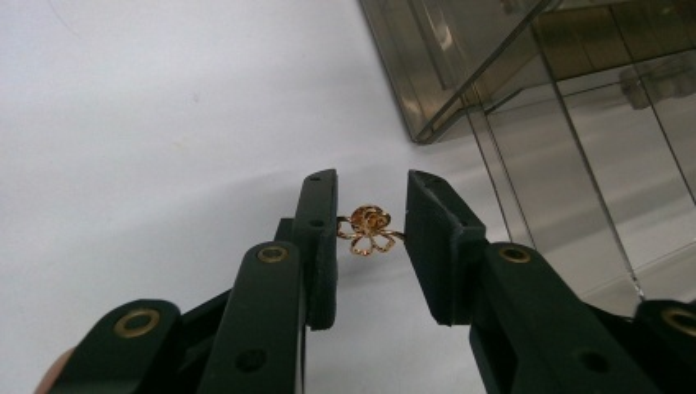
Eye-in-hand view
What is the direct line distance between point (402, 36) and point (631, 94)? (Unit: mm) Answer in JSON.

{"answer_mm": 131}

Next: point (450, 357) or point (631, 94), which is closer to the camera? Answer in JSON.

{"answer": "point (450, 357)"}

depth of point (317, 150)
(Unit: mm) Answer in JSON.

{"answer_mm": 142}

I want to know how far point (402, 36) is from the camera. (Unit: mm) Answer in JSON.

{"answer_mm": 136}

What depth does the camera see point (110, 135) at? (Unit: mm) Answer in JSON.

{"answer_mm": 128}

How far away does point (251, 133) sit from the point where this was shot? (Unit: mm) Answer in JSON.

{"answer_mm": 139}

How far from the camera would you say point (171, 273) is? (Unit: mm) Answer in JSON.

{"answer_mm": 120}

